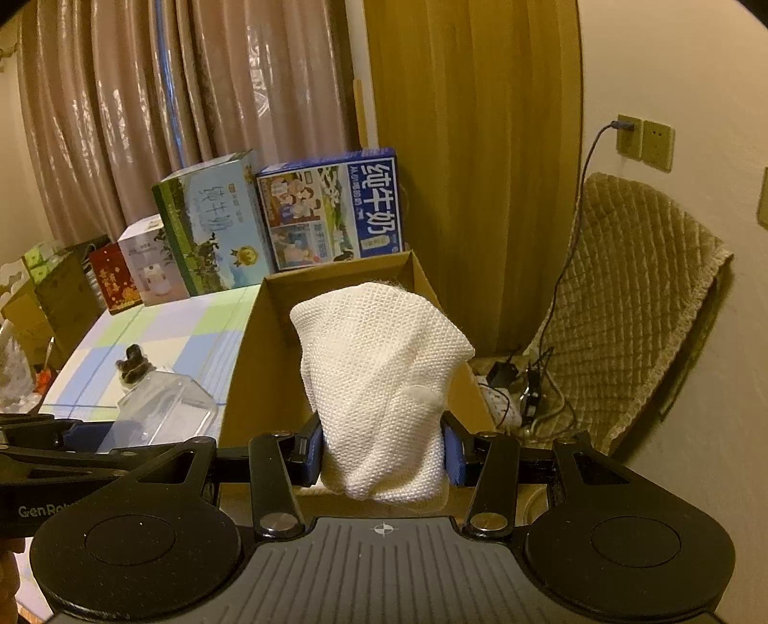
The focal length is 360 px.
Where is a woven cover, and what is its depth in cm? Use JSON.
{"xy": [643, 269], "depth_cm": 52.1}
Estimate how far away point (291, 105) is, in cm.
126.3
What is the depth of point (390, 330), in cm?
12.0
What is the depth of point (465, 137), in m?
0.680
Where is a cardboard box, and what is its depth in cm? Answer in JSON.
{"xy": [334, 209], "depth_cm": 66.8}
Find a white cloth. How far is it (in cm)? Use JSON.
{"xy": [382, 354], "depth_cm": 11.7}
